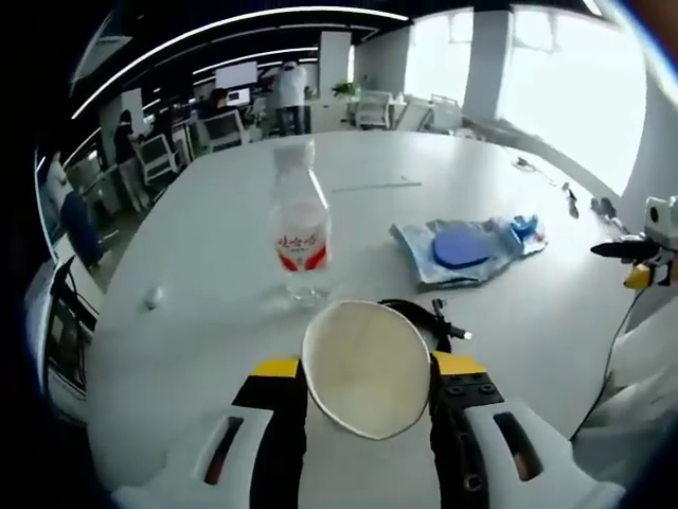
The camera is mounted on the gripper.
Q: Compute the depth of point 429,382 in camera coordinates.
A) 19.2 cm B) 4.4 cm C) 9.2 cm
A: C
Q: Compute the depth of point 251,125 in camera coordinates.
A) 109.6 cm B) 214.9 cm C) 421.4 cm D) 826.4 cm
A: B
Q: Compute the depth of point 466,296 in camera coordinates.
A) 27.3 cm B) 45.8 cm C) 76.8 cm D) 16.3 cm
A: A
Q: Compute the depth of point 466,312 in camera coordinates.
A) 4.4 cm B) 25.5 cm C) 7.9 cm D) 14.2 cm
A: B
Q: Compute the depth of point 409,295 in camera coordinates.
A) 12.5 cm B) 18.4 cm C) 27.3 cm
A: C
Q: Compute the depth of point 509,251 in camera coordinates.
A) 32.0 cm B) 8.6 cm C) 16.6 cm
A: A
